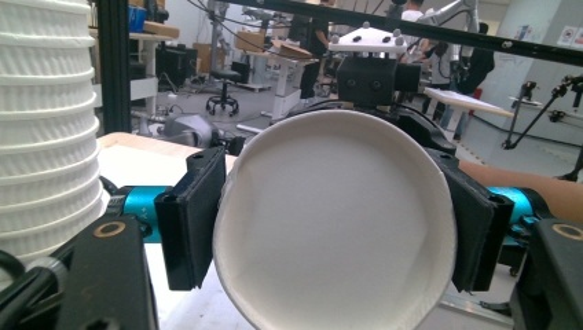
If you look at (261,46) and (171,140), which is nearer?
(171,140)

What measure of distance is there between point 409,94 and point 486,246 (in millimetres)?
195

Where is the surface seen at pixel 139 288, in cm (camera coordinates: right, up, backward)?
(-2.6, -2.1, -5.0)

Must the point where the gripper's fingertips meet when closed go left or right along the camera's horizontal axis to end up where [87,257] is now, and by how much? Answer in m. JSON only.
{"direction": "left", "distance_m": 0.048}

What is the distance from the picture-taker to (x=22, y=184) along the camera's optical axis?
137mm

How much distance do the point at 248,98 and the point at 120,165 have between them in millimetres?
3841

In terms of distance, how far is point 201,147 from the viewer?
6.366 ft

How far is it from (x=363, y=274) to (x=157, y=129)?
2.329 metres

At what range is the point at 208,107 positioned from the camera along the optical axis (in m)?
3.228

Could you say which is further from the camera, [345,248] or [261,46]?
[261,46]

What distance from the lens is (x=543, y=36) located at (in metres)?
3.735

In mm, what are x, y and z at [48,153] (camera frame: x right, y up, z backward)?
(-116, 5, -141)

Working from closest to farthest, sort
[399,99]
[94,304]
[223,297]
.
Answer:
[94,304]
[399,99]
[223,297]

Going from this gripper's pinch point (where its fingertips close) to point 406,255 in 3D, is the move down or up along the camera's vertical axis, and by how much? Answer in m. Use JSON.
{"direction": "down", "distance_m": 0.018}

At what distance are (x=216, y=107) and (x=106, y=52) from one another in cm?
224.7

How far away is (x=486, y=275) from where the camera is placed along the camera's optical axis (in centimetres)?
7.5

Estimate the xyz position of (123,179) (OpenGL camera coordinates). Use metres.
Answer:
(-0.259, -0.023, -0.456)

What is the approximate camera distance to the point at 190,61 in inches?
162.55

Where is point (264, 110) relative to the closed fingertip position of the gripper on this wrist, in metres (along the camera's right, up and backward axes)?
(-0.345, 0.679, -3.605)

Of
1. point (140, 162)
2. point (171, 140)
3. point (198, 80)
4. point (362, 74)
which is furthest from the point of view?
point (198, 80)

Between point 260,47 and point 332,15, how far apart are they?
67.79 inches

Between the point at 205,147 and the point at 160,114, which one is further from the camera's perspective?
the point at 160,114

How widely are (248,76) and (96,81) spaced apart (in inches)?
108.28

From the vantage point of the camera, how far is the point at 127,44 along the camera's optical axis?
3.878 feet

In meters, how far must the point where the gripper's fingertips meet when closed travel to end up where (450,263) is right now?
0.051

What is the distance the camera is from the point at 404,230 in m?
0.082

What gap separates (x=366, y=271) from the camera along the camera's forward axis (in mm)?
82
